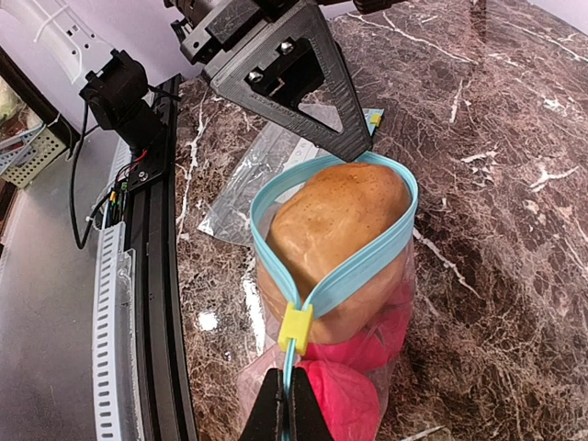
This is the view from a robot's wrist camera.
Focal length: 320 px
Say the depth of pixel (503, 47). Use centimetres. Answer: 32.5
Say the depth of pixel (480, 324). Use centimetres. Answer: 18.7
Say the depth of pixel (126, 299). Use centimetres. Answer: 30.4
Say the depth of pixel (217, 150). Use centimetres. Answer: 38.5
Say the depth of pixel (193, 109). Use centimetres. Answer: 46.6
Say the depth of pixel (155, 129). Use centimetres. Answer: 42.5
